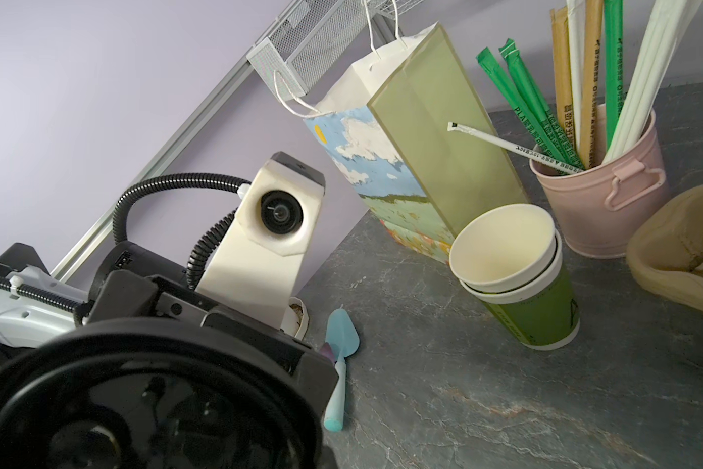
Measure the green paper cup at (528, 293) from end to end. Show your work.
Actual size ≈ 14.1 cm
Edges: (485, 213), (557, 347)
Size in the image = √((557 - 485)² + (347 - 213)²) = 152 px
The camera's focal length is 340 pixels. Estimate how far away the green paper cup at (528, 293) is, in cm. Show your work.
Distance from the camera = focal length × actual size / size in the image = 340 × 14.1 / 152 = 31.5 cm
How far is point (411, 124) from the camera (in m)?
0.357
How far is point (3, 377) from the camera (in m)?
0.076
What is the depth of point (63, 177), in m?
0.609
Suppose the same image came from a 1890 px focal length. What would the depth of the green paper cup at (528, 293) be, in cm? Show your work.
Distance from the camera = focal length × actual size / size in the image = 1890 × 14.1 / 152 = 175.3 cm
